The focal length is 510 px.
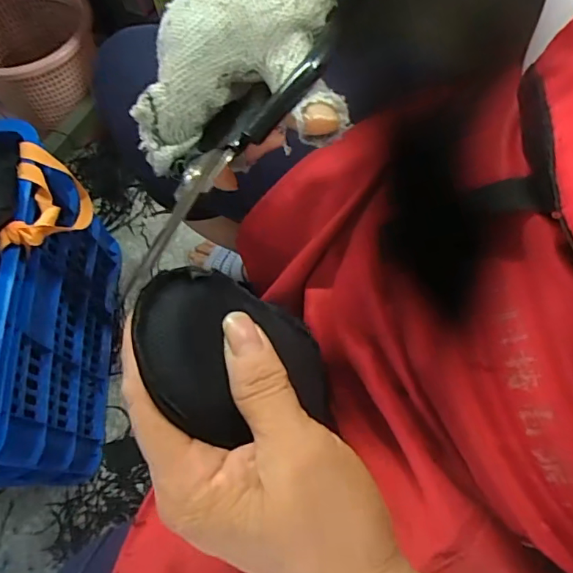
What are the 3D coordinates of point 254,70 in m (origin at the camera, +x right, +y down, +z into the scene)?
(-0.015, -0.101, 0.237)

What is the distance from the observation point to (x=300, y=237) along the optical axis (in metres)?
0.477

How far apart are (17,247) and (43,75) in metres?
0.383

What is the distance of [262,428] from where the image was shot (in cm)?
18.1

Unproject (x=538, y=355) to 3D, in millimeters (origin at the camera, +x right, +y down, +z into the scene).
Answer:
(119, 32, 239)

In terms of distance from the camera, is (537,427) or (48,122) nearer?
(537,427)

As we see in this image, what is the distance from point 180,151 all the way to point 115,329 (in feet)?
2.185

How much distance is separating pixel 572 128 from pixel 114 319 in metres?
0.776

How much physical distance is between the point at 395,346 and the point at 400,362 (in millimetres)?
10

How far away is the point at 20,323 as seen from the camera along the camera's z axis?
1.904ft

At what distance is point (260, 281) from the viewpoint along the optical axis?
0.552 metres

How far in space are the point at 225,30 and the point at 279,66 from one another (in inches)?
1.09

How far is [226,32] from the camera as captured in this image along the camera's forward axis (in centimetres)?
22.2

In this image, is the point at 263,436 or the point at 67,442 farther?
the point at 67,442

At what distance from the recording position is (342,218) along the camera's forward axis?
41.5cm

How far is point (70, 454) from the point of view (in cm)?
68.6

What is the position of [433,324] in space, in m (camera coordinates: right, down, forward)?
(0.084, 0.022, 0.287)

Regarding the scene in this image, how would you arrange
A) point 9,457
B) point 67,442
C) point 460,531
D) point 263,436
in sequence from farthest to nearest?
point 67,442
point 9,457
point 460,531
point 263,436

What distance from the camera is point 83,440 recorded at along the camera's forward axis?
0.726 meters

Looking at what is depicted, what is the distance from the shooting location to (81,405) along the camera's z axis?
749 millimetres

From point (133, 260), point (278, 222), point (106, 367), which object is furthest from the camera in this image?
point (133, 260)

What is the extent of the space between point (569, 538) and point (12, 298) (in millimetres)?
554

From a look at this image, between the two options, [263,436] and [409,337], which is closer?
[263,436]
